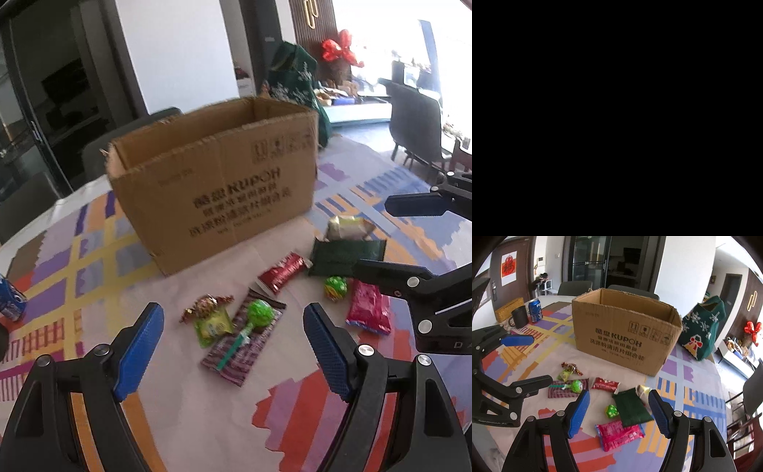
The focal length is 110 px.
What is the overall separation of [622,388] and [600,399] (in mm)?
57

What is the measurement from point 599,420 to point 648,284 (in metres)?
1.622

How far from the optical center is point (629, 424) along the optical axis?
160mm

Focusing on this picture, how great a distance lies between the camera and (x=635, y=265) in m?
2.055

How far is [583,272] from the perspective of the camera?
1330 millimetres

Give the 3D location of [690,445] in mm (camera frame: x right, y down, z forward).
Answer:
(157, 186, 158)

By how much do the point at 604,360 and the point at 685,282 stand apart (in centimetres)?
134.8

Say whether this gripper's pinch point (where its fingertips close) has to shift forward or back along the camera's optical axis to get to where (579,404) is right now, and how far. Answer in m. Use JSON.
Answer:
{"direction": "back", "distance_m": 0.043}

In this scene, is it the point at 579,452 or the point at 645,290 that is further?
the point at 645,290

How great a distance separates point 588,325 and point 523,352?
10.39 inches

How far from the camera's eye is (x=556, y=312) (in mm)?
491

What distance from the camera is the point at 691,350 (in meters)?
0.342

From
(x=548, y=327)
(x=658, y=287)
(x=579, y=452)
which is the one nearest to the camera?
(x=579, y=452)

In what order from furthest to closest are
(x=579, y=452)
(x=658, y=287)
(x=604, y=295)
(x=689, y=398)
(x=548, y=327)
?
(x=658, y=287) > (x=548, y=327) > (x=604, y=295) > (x=689, y=398) > (x=579, y=452)

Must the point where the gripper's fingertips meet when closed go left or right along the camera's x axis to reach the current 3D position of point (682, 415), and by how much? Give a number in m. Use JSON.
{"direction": "right", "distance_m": 0.046}

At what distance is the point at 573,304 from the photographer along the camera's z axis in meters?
0.206

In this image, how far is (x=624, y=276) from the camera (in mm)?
2370

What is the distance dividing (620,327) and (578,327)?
0.107m

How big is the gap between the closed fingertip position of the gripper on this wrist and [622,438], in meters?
0.102

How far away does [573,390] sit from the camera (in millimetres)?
206

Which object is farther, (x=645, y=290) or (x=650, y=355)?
(x=645, y=290)

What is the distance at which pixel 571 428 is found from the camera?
0.206 ft

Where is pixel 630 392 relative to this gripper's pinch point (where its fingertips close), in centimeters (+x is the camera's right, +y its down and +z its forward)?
(2.1, 3.0, 9.5)

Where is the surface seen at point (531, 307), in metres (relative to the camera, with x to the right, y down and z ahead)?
(-0.395, -0.244, 0.347)

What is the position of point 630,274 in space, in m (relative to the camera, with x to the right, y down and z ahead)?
(0.286, -2.272, 2.287)

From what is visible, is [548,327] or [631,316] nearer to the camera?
[631,316]

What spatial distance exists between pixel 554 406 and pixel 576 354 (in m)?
0.156
